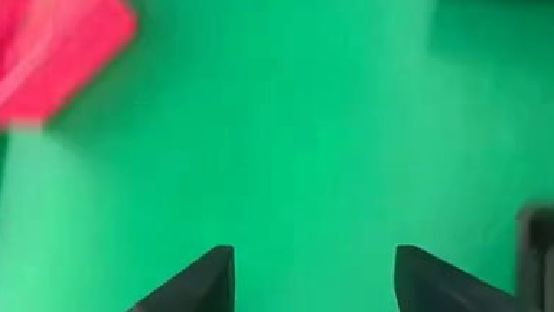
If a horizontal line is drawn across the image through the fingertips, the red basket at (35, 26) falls above it.
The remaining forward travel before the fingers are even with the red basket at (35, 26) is 33.9 centimetres.
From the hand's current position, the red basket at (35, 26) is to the left.
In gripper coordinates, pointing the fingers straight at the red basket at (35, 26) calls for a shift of 22.5 centimetres left and 4.5 centimetres up.
